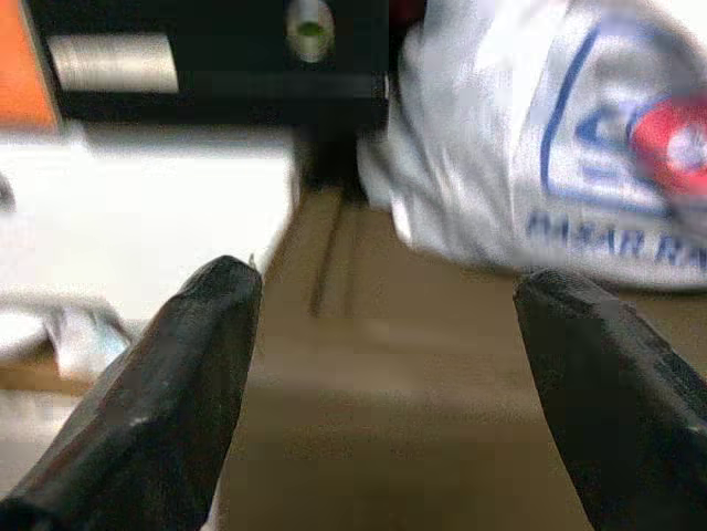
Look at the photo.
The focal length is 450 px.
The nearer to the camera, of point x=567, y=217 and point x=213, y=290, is point x=213, y=290.
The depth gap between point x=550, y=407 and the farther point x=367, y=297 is six inches.
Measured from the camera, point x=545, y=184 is ten inches away.
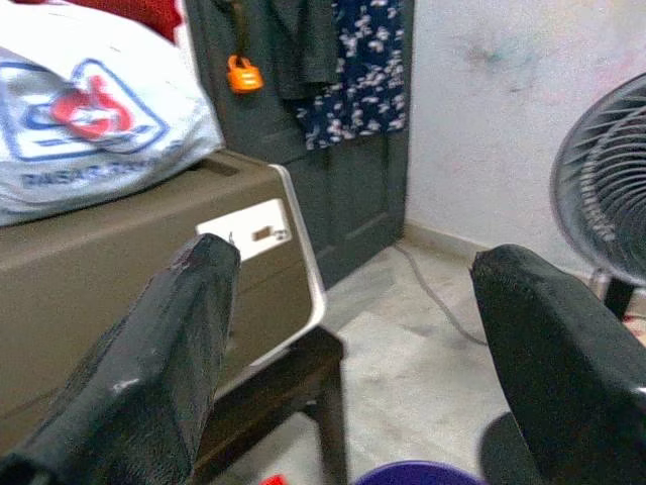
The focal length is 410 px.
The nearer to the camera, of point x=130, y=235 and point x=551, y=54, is point x=130, y=235.
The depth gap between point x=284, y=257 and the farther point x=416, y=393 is twenty-two inches.
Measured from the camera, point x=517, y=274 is three inches away.
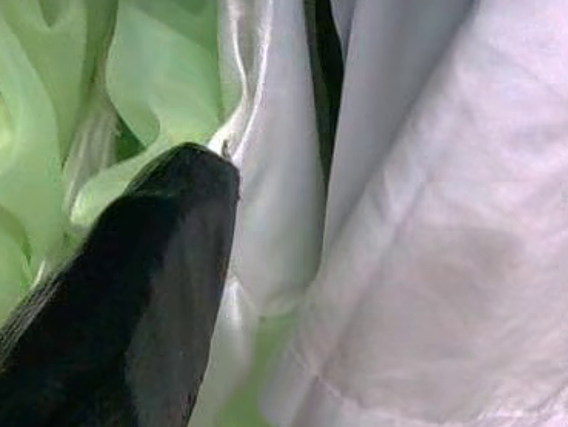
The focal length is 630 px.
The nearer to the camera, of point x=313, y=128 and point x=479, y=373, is point x=479, y=373.
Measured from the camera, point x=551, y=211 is five inches away.
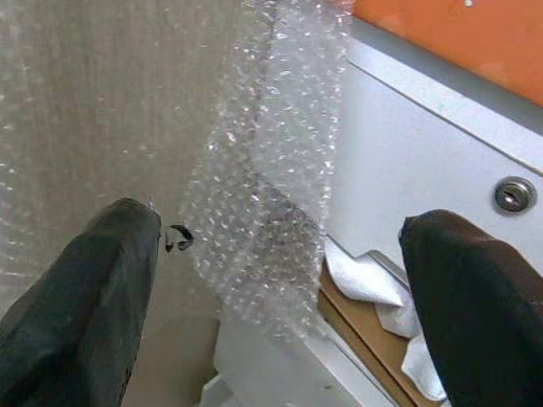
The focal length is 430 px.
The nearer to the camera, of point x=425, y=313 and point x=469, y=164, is point x=425, y=313.
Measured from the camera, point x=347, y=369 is sixteen inches away.
